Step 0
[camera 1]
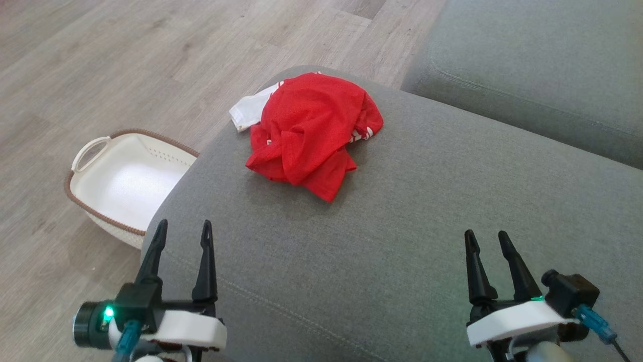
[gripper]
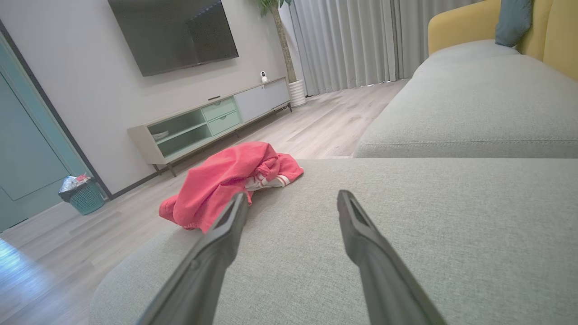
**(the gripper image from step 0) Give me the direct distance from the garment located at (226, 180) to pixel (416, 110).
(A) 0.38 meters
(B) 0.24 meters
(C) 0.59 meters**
(C) 0.59 meters

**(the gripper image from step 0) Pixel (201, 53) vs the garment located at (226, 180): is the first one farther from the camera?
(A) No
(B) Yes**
(B) Yes

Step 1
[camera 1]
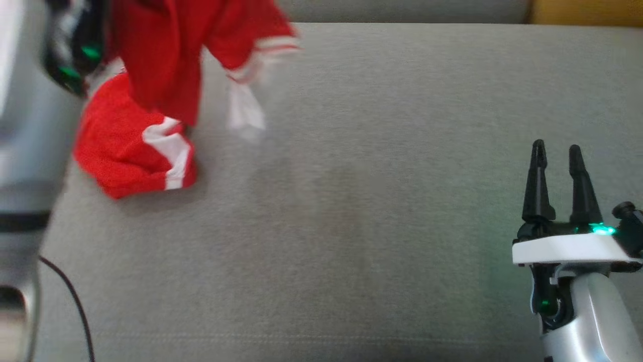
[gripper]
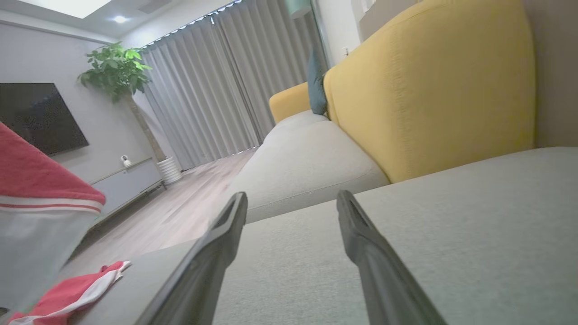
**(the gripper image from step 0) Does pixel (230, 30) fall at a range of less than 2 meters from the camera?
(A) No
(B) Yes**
(A) No

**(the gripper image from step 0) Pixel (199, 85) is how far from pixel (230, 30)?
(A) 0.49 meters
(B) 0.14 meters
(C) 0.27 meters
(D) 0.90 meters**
(D) 0.90 meters

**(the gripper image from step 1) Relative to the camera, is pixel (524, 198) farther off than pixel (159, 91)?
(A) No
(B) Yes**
(A) No

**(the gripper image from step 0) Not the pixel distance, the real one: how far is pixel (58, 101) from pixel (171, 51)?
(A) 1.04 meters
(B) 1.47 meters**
(A) 1.04 meters

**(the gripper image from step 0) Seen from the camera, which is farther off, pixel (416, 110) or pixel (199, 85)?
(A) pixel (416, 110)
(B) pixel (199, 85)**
(B) pixel (199, 85)

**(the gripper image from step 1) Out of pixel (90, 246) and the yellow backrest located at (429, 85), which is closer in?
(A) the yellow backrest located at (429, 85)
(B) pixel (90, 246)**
(A) the yellow backrest located at (429, 85)

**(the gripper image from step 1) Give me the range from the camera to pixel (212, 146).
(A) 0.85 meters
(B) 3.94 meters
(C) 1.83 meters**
(B) 3.94 meters

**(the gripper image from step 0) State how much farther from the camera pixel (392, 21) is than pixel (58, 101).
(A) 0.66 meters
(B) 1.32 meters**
(B) 1.32 meters

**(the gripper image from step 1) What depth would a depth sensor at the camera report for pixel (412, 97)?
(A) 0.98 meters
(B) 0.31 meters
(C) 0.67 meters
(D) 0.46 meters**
(D) 0.46 meters

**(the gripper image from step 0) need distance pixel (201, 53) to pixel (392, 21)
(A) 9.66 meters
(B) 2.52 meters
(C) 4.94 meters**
(B) 2.52 meters

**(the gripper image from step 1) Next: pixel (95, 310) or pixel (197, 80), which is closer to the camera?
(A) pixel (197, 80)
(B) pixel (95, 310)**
(B) pixel (95, 310)

